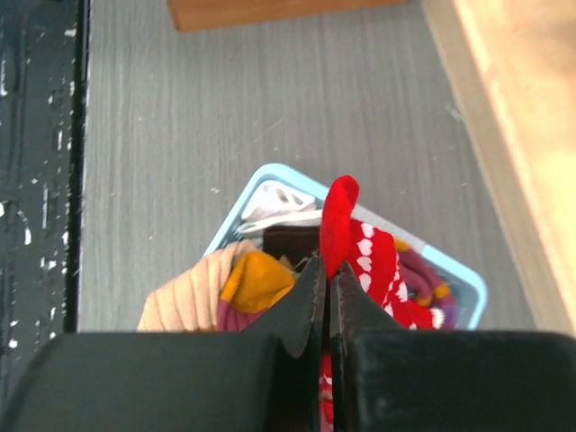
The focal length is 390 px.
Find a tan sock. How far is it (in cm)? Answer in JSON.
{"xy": [181, 305], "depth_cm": 25.3}
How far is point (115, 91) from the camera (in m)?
0.368
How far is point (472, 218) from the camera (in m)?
0.415
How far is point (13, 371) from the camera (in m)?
0.312
